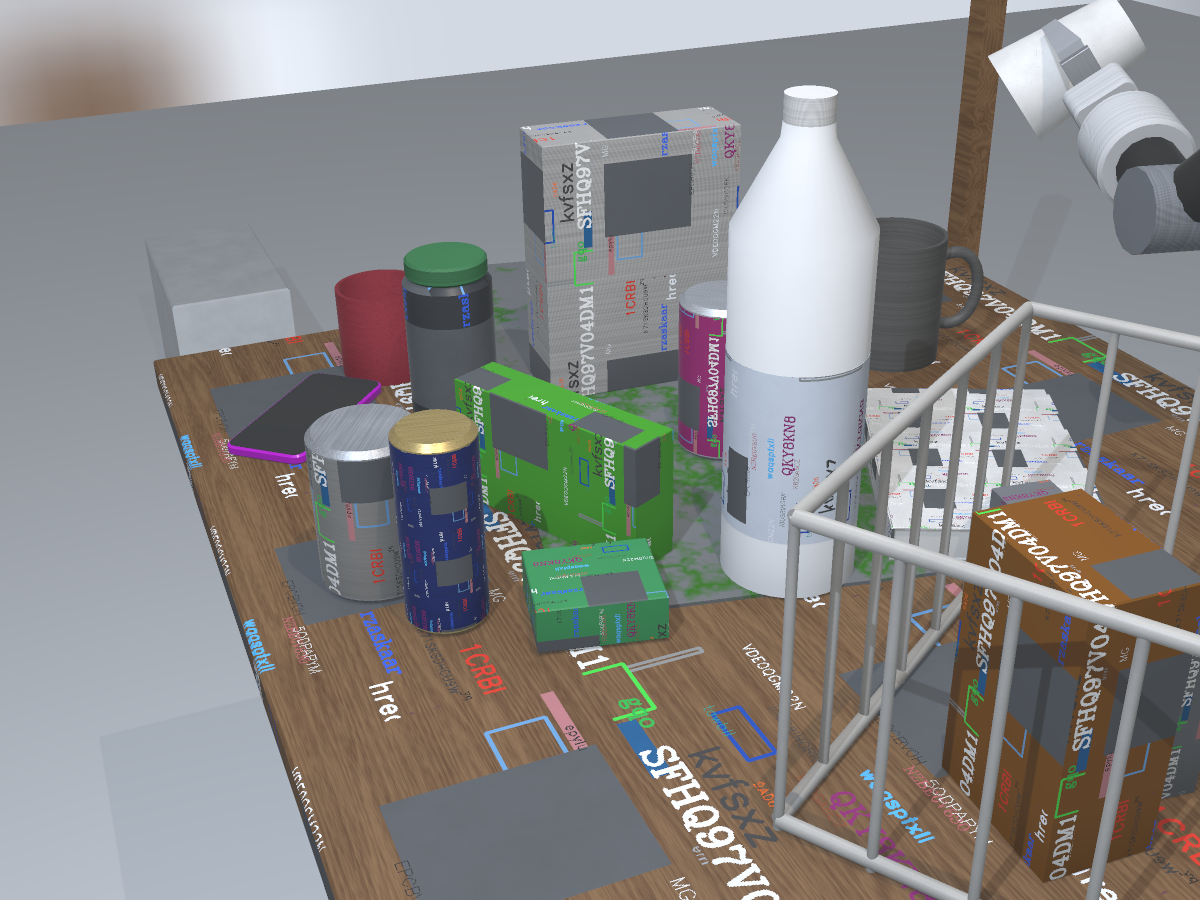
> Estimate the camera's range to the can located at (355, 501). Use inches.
34.3 inches.
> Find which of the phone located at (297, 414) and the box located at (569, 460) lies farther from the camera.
The phone.
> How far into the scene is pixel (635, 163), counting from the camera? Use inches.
43.0 inches.
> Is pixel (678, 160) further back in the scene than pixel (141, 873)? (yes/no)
No.
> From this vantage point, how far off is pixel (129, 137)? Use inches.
191.2 inches.
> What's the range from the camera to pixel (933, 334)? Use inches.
47.4 inches.
